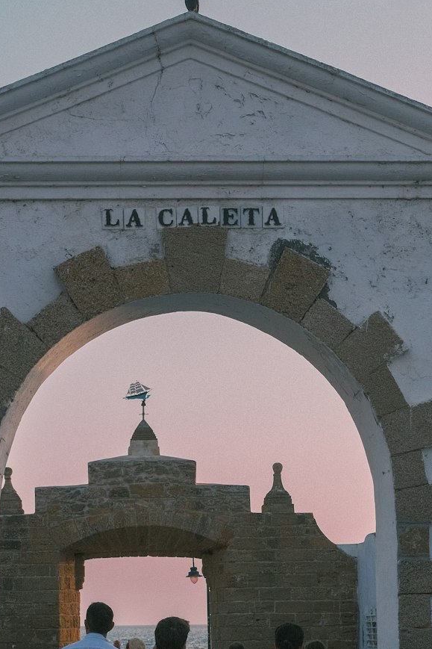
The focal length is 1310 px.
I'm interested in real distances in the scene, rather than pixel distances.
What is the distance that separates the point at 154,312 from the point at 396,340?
66.2 inches

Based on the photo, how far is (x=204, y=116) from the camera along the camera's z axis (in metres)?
8.44

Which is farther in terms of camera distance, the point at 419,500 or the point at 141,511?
the point at 141,511

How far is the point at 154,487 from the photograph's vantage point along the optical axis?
1851 centimetres

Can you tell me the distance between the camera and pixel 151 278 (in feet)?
27.0

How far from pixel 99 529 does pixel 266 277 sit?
10.9 metres

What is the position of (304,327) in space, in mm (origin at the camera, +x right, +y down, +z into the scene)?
(557, 19, 8265)

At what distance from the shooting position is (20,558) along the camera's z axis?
61.6ft

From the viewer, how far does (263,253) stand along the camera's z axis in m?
8.32

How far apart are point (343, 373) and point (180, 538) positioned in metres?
11.2

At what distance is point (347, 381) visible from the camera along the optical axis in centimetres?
846

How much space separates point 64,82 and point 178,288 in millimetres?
1485

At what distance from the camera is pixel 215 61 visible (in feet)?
28.0

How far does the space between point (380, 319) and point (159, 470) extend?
10742 mm

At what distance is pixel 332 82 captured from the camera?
8.38 m

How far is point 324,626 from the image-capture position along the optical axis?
18972 millimetres

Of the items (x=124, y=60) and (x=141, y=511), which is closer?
(x=124, y=60)

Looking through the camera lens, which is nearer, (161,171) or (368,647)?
(161,171)

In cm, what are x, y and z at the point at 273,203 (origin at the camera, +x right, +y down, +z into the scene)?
(36, -76, 838)

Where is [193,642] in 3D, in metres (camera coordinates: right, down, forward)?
(-1.31, 18.76, 76.73)

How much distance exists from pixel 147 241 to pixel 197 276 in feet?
1.27
